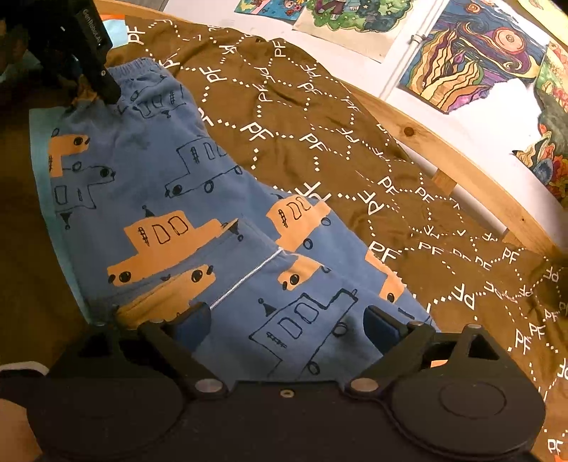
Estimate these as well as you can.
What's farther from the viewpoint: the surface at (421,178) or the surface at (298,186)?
surface at (421,178)
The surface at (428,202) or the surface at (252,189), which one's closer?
surface at (252,189)
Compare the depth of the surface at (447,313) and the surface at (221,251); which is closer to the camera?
surface at (221,251)
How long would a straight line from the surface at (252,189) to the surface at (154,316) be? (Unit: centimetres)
14.1
